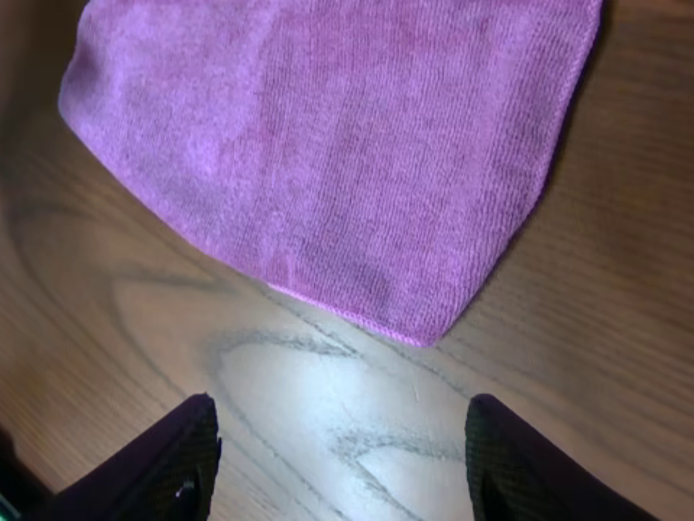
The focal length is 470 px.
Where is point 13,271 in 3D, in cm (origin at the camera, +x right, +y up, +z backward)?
(-24.9, -0.8, -34.2)

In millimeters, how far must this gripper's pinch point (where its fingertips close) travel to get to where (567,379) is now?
136

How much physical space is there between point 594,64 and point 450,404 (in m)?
0.155

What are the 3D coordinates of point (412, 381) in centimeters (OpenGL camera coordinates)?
(3.1, -5.6, -22.0)

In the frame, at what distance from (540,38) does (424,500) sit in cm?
20.8

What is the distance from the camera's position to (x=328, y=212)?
231 mm

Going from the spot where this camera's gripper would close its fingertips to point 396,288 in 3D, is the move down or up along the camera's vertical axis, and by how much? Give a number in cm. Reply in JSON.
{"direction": "up", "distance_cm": 2.1}

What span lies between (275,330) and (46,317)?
0.629ft

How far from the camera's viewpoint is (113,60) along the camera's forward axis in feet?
0.951

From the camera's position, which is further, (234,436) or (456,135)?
(234,436)

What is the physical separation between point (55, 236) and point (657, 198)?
35.2 cm

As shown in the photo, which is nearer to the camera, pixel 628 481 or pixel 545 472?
pixel 545 472

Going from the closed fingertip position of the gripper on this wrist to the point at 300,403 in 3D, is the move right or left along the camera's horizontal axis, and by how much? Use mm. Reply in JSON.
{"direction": "left", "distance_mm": 22}

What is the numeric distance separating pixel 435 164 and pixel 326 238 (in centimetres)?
6.3

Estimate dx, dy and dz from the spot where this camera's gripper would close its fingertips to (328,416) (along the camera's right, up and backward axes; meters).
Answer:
(-0.007, -0.044, -0.143)

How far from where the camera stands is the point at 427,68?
211 mm

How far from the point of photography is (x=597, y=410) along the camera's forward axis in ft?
0.621

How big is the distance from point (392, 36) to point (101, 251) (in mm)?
224

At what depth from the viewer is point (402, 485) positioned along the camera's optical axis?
8.77 inches

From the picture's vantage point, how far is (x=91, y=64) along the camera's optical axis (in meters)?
0.298

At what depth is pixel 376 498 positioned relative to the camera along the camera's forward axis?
0.228 metres

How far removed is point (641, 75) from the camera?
18.2cm

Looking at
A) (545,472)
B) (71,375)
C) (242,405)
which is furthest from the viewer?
(71,375)

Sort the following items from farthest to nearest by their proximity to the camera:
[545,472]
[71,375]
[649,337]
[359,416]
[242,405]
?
1. [71,375]
2. [242,405]
3. [359,416]
4. [649,337]
5. [545,472]

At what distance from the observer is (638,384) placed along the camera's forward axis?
0.184m

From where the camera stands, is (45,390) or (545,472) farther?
(45,390)

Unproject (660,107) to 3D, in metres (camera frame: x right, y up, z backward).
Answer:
(0.119, 0.058, -0.179)
